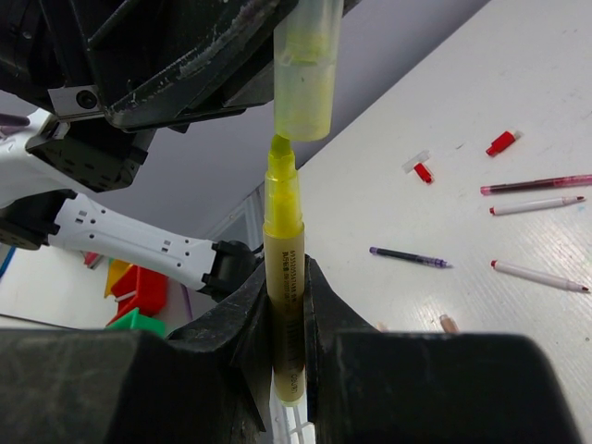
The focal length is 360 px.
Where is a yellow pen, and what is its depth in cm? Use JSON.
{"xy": [284, 226], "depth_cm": 9.2}
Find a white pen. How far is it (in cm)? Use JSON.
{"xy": [502, 267], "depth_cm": 38.7}
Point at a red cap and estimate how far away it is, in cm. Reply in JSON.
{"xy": [420, 168], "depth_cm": 51.8}
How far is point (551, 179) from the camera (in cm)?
39.0
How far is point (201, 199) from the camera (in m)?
0.81
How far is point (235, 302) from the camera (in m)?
0.09
